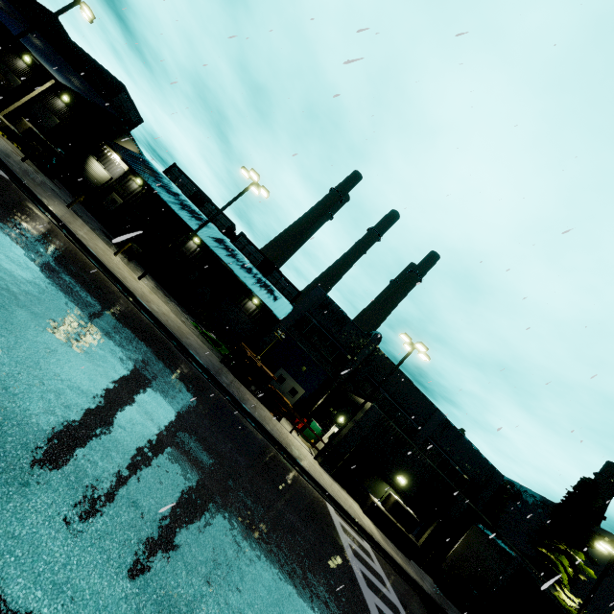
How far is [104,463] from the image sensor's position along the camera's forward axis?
14.8 feet

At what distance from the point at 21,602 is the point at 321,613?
5784 mm

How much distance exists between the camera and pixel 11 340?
5.03 metres

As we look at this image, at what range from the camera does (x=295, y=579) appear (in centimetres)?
633

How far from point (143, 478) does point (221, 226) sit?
36798 millimetres

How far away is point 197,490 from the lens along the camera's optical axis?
19.6 ft

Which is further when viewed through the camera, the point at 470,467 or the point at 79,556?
the point at 470,467

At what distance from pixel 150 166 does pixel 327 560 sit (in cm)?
3803

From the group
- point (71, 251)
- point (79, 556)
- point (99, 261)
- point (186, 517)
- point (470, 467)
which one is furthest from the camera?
point (470, 467)

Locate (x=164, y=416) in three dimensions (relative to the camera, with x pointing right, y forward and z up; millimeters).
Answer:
(-3430, 7391, -2644)

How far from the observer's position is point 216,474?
7.20 m

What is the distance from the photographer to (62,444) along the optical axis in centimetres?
418

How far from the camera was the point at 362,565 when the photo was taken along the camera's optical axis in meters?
10.7

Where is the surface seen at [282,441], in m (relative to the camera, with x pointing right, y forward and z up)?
(-1.21, 15.20, -6.67)

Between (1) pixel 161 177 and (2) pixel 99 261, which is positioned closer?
(2) pixel 99 261

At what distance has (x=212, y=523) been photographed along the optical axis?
5535 millimetres

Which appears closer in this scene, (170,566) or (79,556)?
(79,556)

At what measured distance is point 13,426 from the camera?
12.4ft

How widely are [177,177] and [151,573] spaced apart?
139 feet

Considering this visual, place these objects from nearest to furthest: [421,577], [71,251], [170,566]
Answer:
[170,566] < [71,251] < [421,577]

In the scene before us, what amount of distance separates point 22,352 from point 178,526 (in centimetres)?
377

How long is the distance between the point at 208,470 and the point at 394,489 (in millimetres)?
16665

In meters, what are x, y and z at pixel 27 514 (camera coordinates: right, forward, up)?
(-2.81, 3.09, -2.09)
